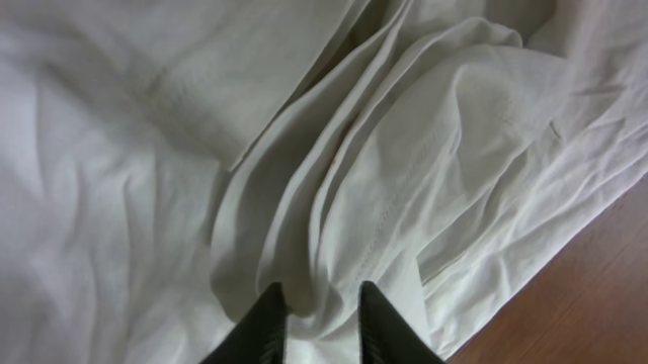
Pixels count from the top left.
| farther target (the spot at pixel (309, 239), the spot at pixel (517, 164)) | spot at pixel (517, 164) |
| depth of the spot at pixel (333, 179) (centimeters) | 11.5 |
| distance camera to the spot at pixel (218, 164) (centimeters) | 11.4 |
| real distance the spot at pixel (419, 233) to the spot at pixel (517, 164) (centimeters) | 4.8 |
| the spot at pixel (419, 233) depth estimate (centimeters) | 13.1 |
| the spot at pixel (333, 179) to the spot at pixel (404, 151) dist (centimeters) | 2.7 |
| distance between the spot at pixel (309, 239) and the spot at pixel (493, 36) (centimeters) | 10.2 |
| measured depth of the spot at pixel (493, 36) (centimeters) | 12.3 |
